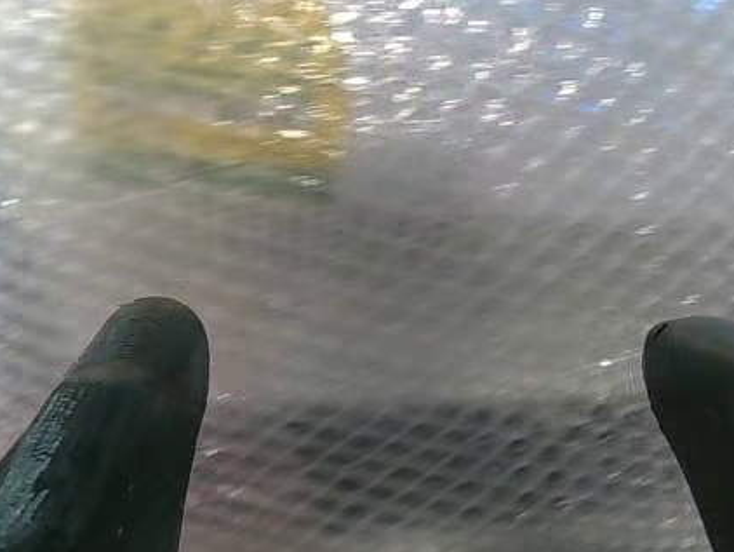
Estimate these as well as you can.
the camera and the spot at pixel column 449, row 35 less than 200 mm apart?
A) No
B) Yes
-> B)
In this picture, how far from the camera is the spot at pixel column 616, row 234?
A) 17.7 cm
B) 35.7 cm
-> A)
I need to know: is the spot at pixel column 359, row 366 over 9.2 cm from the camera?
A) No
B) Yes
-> B)
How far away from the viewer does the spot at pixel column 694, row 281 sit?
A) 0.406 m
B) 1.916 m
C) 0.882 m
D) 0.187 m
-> D)
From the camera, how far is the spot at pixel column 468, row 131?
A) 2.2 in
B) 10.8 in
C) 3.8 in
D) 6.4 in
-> D)
